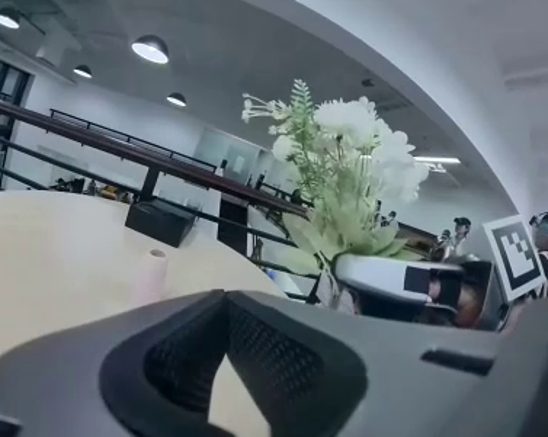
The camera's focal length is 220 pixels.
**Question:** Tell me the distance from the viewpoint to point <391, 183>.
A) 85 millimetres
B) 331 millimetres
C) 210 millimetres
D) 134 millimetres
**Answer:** C

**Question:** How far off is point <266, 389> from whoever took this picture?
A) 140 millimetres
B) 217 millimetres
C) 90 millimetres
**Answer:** C

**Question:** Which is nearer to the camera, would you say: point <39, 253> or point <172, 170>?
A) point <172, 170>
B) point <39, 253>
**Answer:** B

